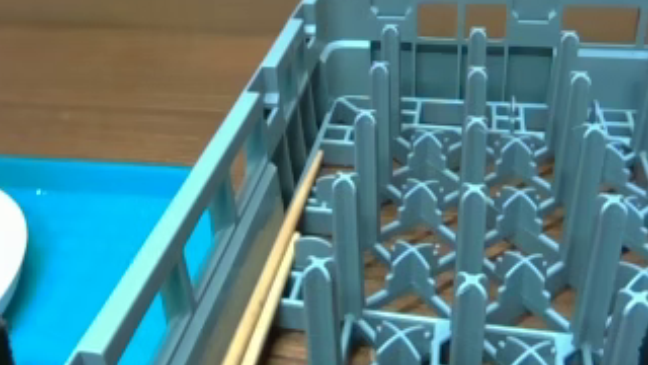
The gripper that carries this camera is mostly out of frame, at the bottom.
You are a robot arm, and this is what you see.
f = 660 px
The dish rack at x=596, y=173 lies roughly 24 centimeters from the fingertips.
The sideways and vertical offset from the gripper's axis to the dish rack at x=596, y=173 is 12 centimeters to the right and 8 centimeters down.
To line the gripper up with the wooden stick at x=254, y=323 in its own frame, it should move 3 centimeters to the left and 14 centimeters down.
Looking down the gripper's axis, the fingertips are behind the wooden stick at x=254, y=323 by 16 centimeters.
